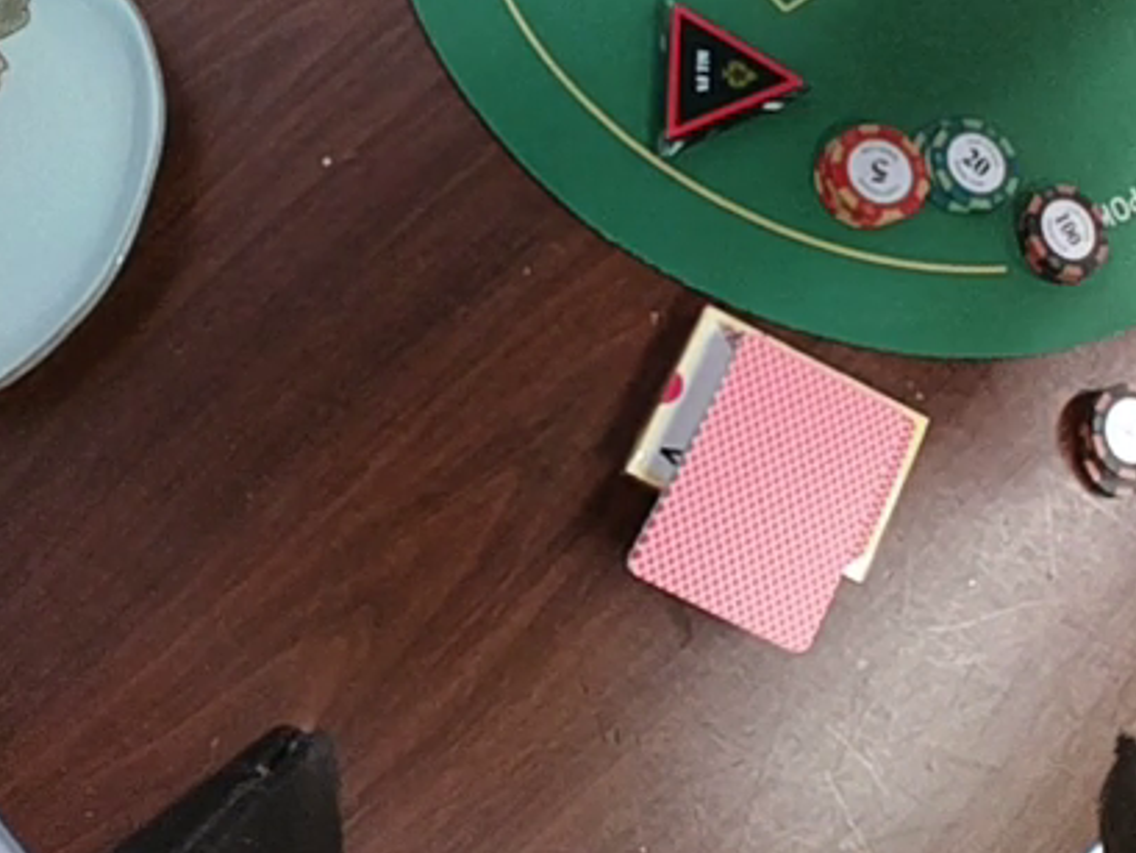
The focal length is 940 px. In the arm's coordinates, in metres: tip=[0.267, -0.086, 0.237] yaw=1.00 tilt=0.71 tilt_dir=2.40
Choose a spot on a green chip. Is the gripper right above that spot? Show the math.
Green chip: at (973, 173)
Going straight down, the gripper lands at: (617, 644)
Offset right in the picture: about 0.140 m
Offset up in the picture: about 0.184 m
Picture right, in the arm's axes = (cos(yaw), sin(yaw)) = (cos(1.00), sin(1.00)) = (0.540, 0.841)
Picture up, in the arm's axes = (-sin(yaw), cos(yaw)) = (-0.841, 0.540)
Move = offset right * picture right + offset up * picture up = 0.140 * (0.540, 0.841) + 0.184 * (-0.841, 0.540) = (-0.079, 0.217) m
Target = tip + move = (0.267, -0.086) + (-0.079, 0.217) = (0.188, 0.131) m
Length of the move = sqrt((-0.079)^2 + 0.217^2) = 0.231 m
Lined up (within 0.02 m)? 0.231 >= 0.02, so no
